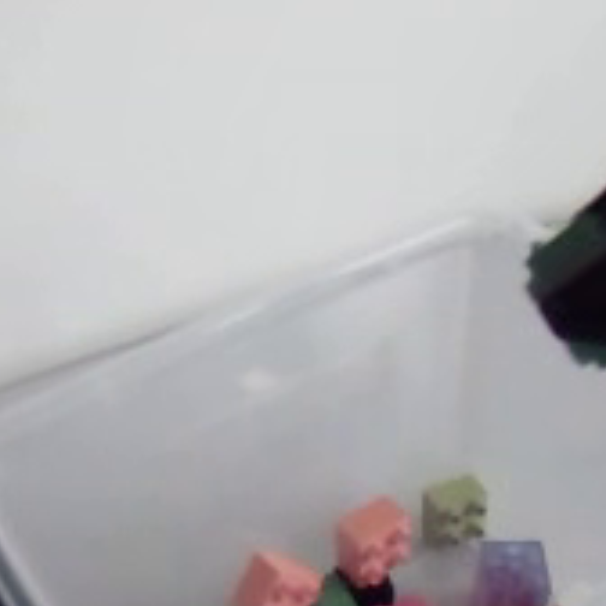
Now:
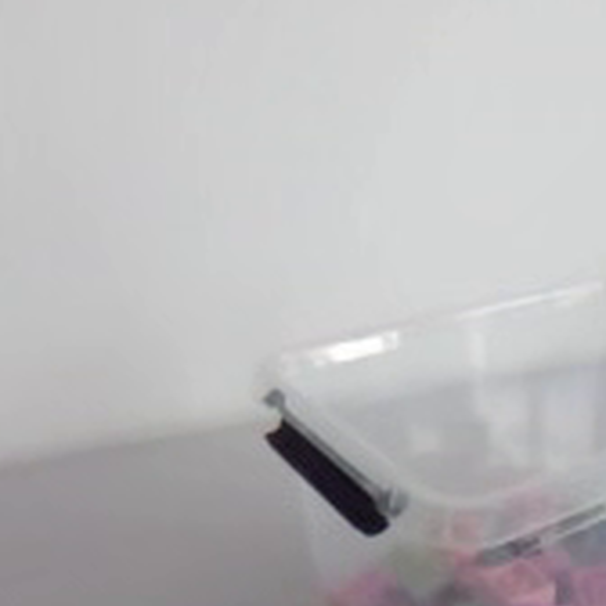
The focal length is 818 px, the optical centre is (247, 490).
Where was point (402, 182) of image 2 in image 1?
[186, 56]
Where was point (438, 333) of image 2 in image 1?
[225, 344]
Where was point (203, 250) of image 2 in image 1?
out of view
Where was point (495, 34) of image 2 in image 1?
out of view
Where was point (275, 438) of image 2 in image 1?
out of view
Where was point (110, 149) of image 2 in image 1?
out of view
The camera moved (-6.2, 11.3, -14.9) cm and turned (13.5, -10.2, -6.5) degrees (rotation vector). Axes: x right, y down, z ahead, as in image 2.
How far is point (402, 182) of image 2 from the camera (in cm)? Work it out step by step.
Match in image 1: (186, 56)
Lens distortion: too large to triangulate
Estimated depth ≈ 69.6 cm
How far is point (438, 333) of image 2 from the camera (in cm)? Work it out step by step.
Match in image 1: (225, 344)
Lens distortion: small
With the camera's turn undone = (225, 344) rotated by (-13.5, 10.2, 6.5) degrees = (377, 545)
Shift in y = 545 − 333 = 212 px
Pixels from centre = 545 − 490 = 55 px
Depth = (focal length × move down − pixels from centre × move ahead) / shift = (818 × 11.3 − 55 × (-14.9)) / 212 = (9243.4 − (-819.5)) / 212 = 10062.9 / 212 = 47.5 cm
